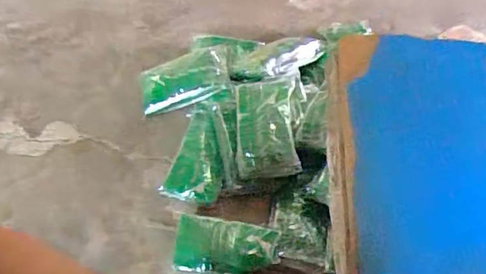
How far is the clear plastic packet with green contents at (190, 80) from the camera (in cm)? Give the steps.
Opposite edges: (142, 97), (227, 64)
Actual size ≈ 27.5 cm
Size in the image = √((227 − 142)² + (97 − 64)²) = 91 px
Focal length ≈ 480 px
Distance = focal length × actual size / size in the image = 480 × 27.5 / 91 = 145.1 cm
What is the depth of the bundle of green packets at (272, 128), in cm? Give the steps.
Opposite edges: (263, 80), (269, 179)
Actual size ≈ 26.0 cm
Size in the image = √((269 − 263)² + (179 − 80)²) = 99 px
Distance = focal length × actual size / size in the image = 480 × 26.0 / 99 = 126.1 cm
